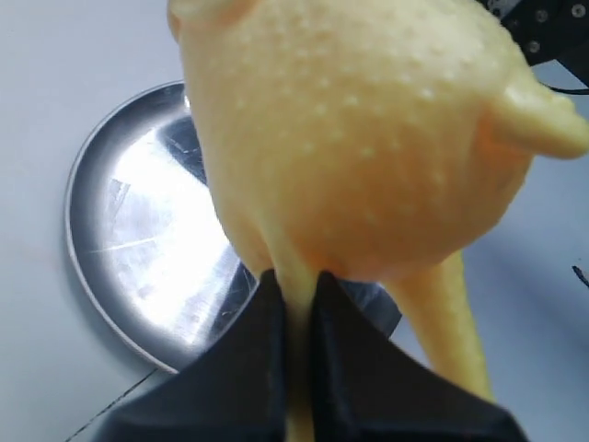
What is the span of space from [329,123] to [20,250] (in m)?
0.260

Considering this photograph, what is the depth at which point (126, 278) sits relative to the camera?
28.8cm

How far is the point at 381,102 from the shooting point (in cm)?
9.3

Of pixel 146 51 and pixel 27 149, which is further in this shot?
pixel 146 51

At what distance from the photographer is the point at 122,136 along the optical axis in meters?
0.333

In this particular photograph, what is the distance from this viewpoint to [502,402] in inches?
13.54

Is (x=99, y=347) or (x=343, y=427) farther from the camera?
(x=99, y=347)

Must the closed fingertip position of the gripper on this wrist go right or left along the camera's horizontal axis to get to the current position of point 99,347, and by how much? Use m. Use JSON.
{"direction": "left", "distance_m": 0.115}

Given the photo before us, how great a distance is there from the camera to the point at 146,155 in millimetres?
339

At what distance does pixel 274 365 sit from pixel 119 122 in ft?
0.982

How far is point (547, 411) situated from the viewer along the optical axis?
0.354m

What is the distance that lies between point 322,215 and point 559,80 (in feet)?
2.136

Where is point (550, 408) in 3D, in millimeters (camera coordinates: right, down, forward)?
(201, 162, 356)

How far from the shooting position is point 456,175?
0.096 metres

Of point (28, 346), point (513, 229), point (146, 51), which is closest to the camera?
point (28, 346)

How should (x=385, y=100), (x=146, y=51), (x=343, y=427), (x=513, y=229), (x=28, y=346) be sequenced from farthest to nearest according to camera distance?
(x=513, y=229) → (x=146, y=51) → (x=28, y=346) → (x=385, y=100) → (x=343, y=427)

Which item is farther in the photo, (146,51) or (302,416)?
(146,51)

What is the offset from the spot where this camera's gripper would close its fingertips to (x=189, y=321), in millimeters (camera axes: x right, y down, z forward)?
(-68, 45, 170)

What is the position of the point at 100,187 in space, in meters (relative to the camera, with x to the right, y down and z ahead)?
(-0.131, -0.009, 0.310)

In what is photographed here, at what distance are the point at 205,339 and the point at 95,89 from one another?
212 mm

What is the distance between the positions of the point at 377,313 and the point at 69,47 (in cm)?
32.1

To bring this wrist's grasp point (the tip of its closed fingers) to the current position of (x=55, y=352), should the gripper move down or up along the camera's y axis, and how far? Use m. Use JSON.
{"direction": "down", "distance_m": 0.054}

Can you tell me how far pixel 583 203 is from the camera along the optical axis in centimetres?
50.9

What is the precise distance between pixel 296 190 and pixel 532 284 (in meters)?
0.394

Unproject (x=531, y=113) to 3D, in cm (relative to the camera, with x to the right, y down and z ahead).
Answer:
(4.7, -1.7, 9.1)

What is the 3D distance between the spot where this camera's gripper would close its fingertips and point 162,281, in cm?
19.9

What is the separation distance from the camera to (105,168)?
316 mm
